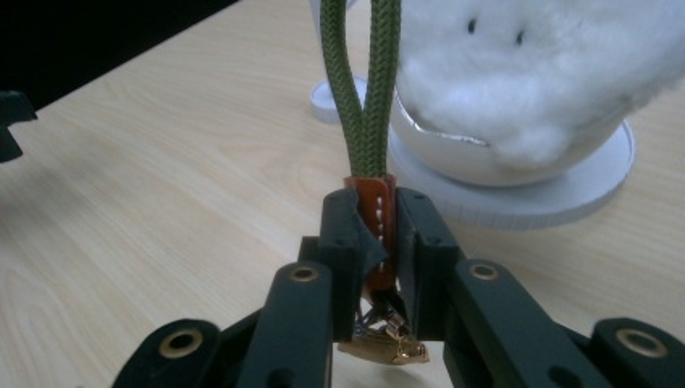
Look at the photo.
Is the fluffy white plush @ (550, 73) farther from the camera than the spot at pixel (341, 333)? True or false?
true

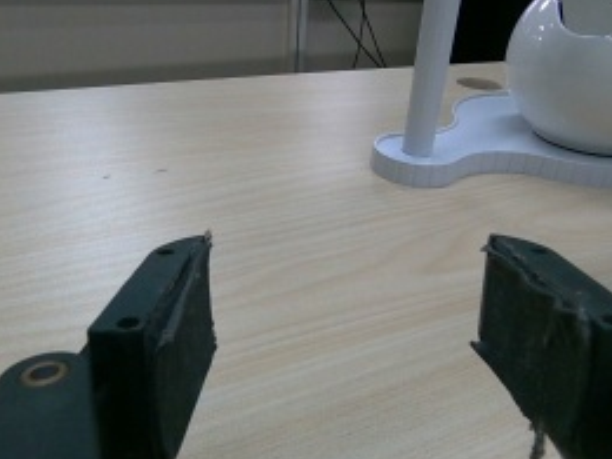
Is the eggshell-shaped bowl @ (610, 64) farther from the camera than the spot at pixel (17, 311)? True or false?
true

